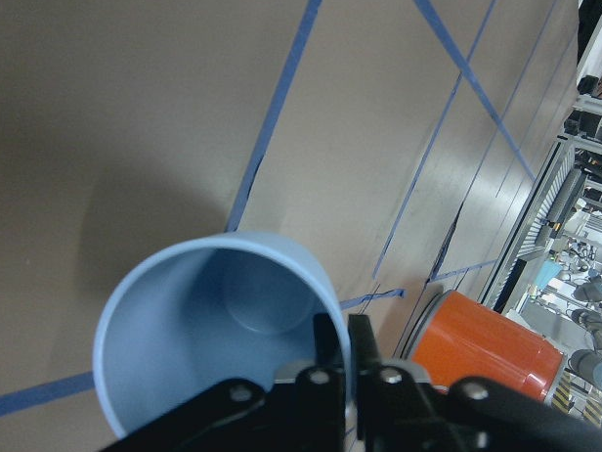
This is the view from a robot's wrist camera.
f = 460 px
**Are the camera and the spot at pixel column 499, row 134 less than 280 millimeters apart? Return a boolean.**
False

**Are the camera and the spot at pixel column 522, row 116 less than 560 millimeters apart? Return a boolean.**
False

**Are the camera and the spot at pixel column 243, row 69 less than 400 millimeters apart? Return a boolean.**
True

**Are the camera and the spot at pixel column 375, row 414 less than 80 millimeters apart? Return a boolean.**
False

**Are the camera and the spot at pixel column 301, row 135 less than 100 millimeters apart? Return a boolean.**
False

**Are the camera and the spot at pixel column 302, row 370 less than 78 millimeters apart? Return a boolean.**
False

